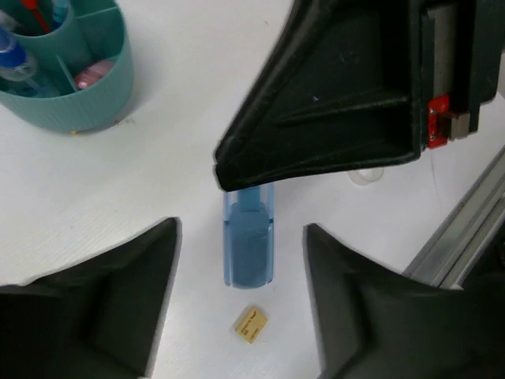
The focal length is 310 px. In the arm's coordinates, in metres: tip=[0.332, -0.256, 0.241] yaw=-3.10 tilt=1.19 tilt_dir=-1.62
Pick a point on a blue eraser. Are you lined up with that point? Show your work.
Blue eraser: pixel (248, 207)
Where the gripper would land if lowered straight down: (239, 227)
Error right in the picture ≈ 0.002 m
Error up in the picture ≈ 0.007 m
Picture right, in the arm's axes = (cos(yaw), sin(yaw)) = (cos(-3.10), sin(-3.10)) = (-0.999, -0.042)
Picture up, in the arm's axes = (-sin(yaw), cos(yaw)) = (0.042, -0.999)
Move = error right × picture right + error up × picture up = 0.002 × (-0.999, -0.042) + 0.007 × (0.042, -0.999) = (-0.002, -0.007) m
New position = tip + move = (0.332, -0.256) + (-0.002, -0.007) = (0.330, -0.263) m
Length of the move = √((-0.002)² + (-0.007)²) = 0.007 m
Lined up (within 0.02 m)? 0.007 < 0.02, so yes
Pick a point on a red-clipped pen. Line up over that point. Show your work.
Red-clipped pen: pixel (44, 25)
Where the gripper would land if lowered straight down: (239, 227)
Error right in the picture ≈ -0.169 m
Error up in the picture ≈ 0.208 m
Picture right, in the arm's axes = (cos(yaw), sin(yaw)) = (cos(-3.10), sin(-3.10)) = (-0.999, -0.042)
Picture up, in the arm's axes = (-sin(yaw), cos(yaw)) = (0.042, -0.999)
Move = error right × picture right + error up × picture up = -0.169 × (-0.999, -0.042) + 0.208 × (0.042, -0.999) = (0.178, -0.201) m
New position = tip + move = (0.332, -0.256) + (0.178, -0.201) = (0.510, -0.457) m
Length of the move = √(0.178² + (-0.201)²) = 0.268 m
Lined up already (within 0.02 m)? 0.268 ≥ 0.02, so no
